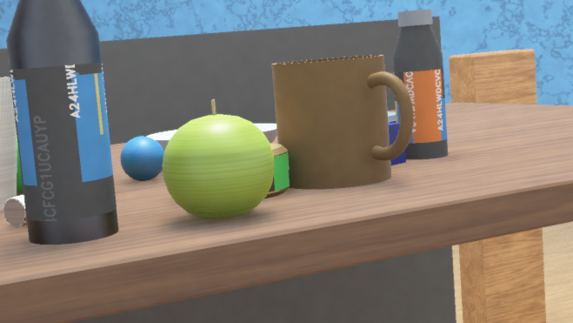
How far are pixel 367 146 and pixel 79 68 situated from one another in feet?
0.797

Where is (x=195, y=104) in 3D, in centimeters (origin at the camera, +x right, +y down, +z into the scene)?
(-12.7, -7.9, 134.4)

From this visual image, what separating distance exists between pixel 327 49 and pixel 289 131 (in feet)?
2.333

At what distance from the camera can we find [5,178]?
0.749m

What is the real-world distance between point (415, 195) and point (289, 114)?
4.91 inches

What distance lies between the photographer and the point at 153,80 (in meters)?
1.313

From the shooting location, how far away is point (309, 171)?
73.5cm

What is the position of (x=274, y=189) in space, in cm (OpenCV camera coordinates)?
(-0.9, 2.0, 70.9)

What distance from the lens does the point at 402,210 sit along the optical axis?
0.622 m

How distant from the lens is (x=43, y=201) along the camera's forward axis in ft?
1.940

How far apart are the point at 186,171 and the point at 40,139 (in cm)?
9.2

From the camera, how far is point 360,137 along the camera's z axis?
731 mm

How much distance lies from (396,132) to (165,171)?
0.276 meters

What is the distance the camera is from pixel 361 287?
4.905 ft

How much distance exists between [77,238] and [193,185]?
79mm

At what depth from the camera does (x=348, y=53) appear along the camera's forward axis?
1454 mm

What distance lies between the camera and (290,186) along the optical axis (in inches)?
29.53

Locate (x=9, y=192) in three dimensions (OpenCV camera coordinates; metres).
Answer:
(-0.218, 0.025, 0.756)
